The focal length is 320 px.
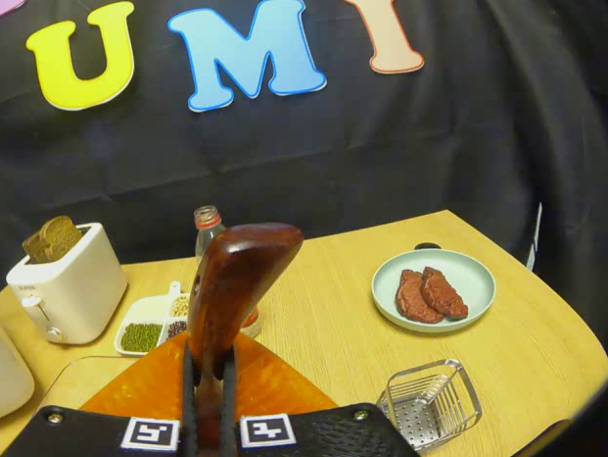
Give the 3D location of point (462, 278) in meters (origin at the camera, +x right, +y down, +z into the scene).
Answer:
(0.276, 0.097, 0.480)

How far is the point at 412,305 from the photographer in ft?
1.464

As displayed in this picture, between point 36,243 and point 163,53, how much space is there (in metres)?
0.575

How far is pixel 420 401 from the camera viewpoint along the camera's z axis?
29.8cm

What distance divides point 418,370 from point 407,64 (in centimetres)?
77.2

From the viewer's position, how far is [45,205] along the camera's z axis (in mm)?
659

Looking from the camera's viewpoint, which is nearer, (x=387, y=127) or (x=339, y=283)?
(x=339, y=283)

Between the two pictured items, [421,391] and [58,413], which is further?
[421,391]

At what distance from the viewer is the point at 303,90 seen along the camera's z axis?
2.293ft

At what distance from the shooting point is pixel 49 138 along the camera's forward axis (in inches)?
23.31

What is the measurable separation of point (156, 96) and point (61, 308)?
1.914 feet

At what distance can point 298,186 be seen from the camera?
31.26 inches

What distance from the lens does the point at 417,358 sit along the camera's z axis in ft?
1.196

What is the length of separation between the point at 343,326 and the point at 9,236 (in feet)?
3.163

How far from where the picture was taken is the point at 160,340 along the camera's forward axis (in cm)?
41.4

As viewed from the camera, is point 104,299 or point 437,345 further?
point 104,299

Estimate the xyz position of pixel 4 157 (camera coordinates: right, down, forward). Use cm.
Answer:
(-81.1, -21.3, 55.5)

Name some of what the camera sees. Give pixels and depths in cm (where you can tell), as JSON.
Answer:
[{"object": "white toaster", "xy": [70, 291], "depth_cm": 36.8}, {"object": "plastic bottle", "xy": [208, 219], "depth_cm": 35.9}, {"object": "wire chopstick holder", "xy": [430, 406]}, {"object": "dark wooden spoon", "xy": [242, 282], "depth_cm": 8.8}]
